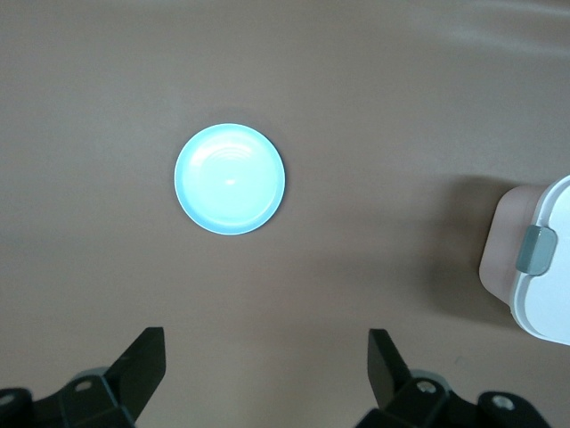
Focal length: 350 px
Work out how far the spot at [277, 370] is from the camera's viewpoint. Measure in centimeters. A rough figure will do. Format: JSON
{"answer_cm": 64}
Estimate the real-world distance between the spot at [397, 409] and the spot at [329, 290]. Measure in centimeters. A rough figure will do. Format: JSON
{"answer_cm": 54}
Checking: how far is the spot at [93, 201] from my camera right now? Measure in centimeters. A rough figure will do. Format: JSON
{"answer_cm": 60}
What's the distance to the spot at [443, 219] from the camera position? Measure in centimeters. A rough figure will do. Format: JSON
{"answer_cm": 61}
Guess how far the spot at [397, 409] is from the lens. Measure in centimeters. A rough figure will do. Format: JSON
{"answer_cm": 9}
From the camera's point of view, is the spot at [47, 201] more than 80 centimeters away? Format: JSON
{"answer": false}
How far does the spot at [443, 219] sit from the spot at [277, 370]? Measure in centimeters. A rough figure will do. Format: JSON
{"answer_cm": 41}
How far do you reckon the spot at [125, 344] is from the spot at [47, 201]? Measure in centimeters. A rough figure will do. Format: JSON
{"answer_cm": 29}
